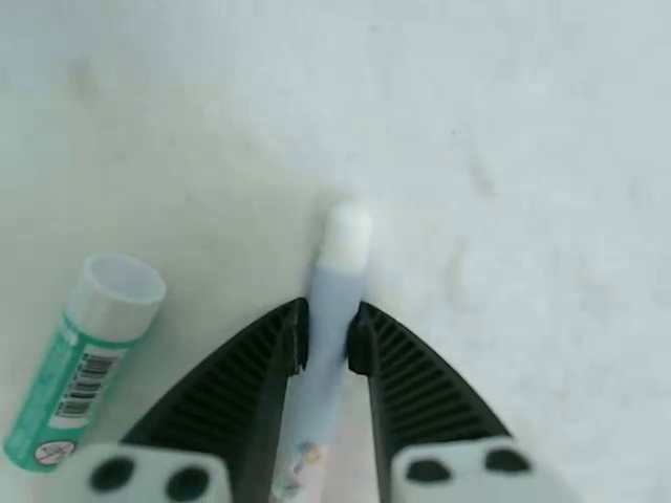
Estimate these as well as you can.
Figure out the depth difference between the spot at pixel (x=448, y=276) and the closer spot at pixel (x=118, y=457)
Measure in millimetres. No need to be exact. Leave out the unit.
47
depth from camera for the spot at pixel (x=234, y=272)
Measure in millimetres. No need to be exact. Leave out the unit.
131
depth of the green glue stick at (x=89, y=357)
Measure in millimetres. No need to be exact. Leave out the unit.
117
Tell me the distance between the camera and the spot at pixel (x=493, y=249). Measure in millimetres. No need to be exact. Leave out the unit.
124
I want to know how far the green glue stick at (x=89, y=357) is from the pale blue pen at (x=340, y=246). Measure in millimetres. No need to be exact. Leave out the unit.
68
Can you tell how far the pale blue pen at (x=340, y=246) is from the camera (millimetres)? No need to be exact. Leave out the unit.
125
